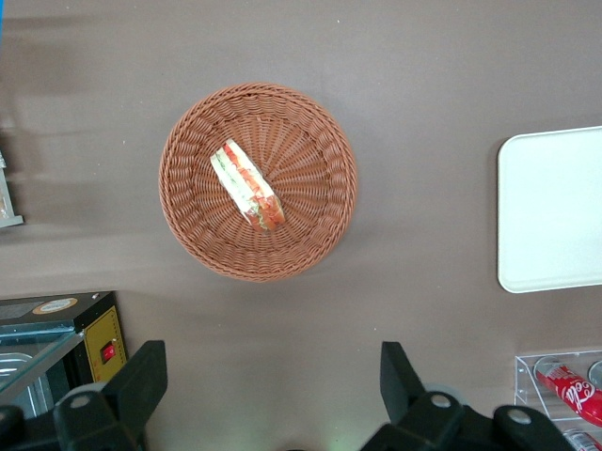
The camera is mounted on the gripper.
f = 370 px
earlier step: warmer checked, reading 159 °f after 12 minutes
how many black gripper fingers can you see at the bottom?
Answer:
there are two of them.
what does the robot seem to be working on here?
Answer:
moving a sandwich in or out of a basket
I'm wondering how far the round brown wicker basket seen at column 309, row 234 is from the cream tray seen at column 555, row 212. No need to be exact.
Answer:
~0.41m
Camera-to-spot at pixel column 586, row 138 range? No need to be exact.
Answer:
~0.58m
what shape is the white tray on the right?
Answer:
rectangular with rounded corners
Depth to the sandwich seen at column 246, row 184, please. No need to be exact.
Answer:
~0.48m
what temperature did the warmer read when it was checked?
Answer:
159 °f
